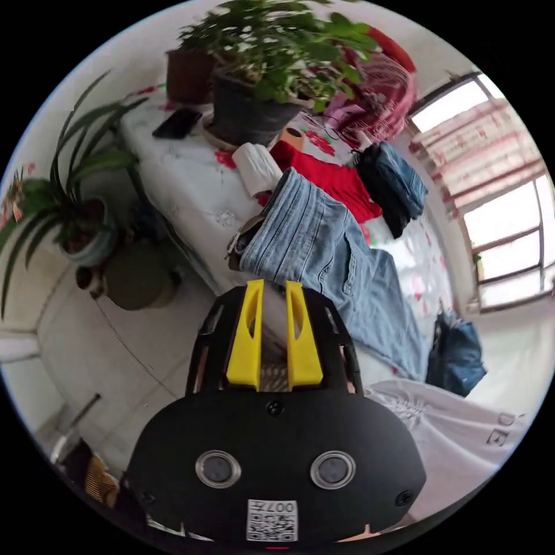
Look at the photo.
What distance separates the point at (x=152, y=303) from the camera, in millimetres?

Estimated at 544 mm.

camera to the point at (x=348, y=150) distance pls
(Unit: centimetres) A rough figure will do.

Looks like 61 cm.

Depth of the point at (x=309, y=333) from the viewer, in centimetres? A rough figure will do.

I'd estimate 8 cm.

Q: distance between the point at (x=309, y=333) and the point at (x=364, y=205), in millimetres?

Estimated: 533 mm.

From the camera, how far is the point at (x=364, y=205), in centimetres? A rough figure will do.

I'd estimate 45 cm.

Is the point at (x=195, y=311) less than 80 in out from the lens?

Yes.

